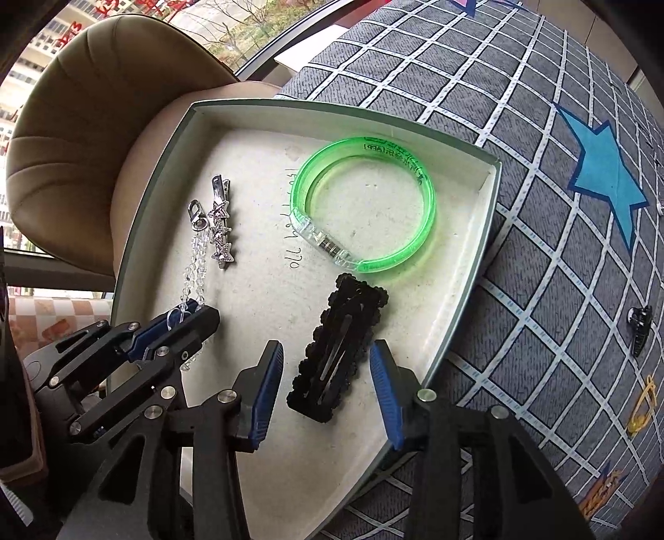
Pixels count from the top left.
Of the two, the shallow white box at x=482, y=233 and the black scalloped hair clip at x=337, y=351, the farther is the black scalloped hair clip.
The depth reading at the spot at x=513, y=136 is 0.116 m.
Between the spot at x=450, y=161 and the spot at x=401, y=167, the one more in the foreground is the spot at x=450, y=161.
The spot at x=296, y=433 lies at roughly 0.140 m from the camera.
